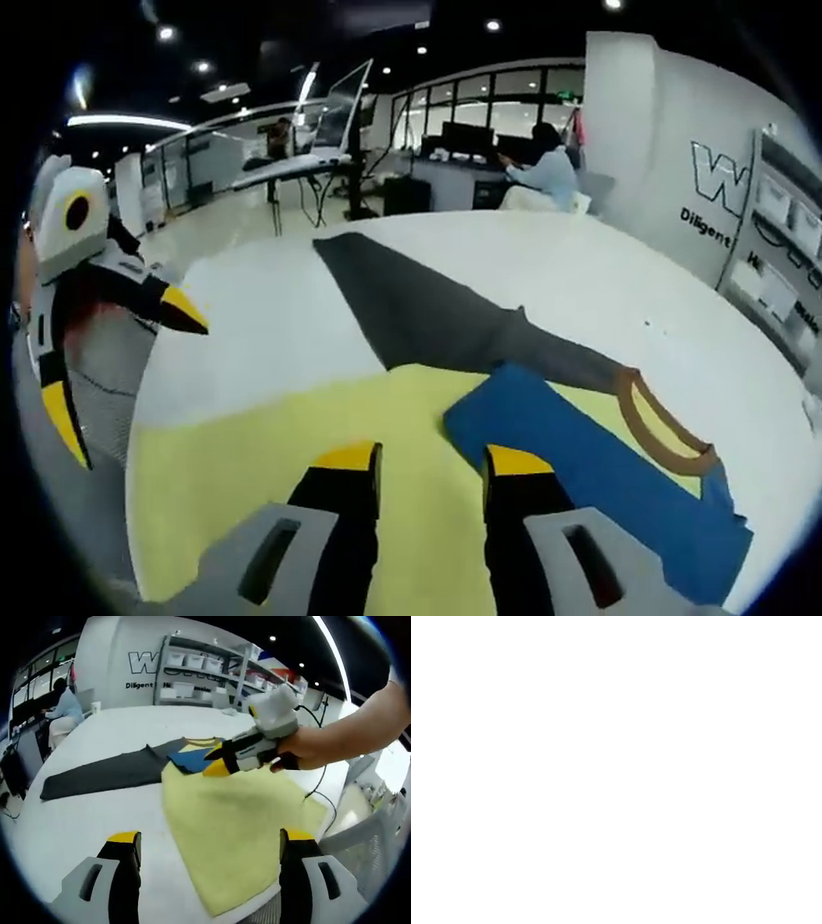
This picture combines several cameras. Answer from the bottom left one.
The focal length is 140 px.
Q: how far between the long dark grey cloth at x=103, y=776 and the yellow sheet at x=237, y=827
In cm, please.
A: 27.9 cm
Q: What is the distance between the camera and the blue garment at x=192, y=758 in cm?
A: 34.0 cm
Q: Find out if the spot at x=311, y=817 is farther than 52 cm from the camera
(Y/N)
A: N
Q: i need the depth for the long dark grey cloth at x=103, y=776
In cm, please.
A: 22.3 cm
Q: the depth at the spot at x=306, y=843 in cm?
A: 6.9 cm
Q: Give me the depth of the yellow sheet at x=237, y=827. In cm, please.
A: 19.9 cm
Q: By how much does the camera's distance to the spot at x=149, y=759 exceed its distance to the spot at x=208, y=843 in cm?
A: 13.5 cm
Q: distance from camera to the spot at x=284, y=766 in cm?
A: 23.3 cm
